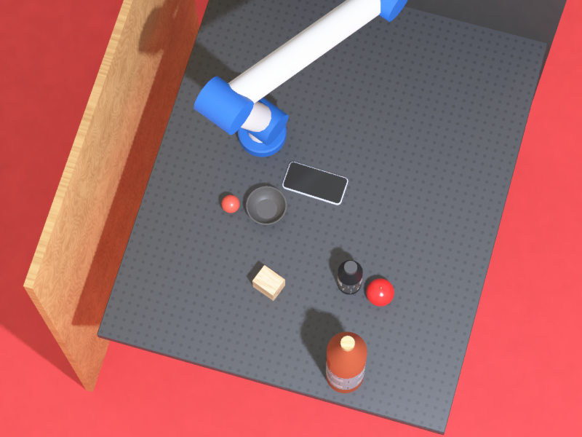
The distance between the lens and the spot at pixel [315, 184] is 13.2 ft.
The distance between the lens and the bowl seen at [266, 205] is 13.1 ft.
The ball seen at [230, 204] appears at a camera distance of 13.0 ft.
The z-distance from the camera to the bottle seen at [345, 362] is 11.9 ft.
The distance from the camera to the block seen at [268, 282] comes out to 12.8 ft.
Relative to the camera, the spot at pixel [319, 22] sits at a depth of 12.1 ft.
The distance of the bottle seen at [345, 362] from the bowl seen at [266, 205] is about 1.8 ft.
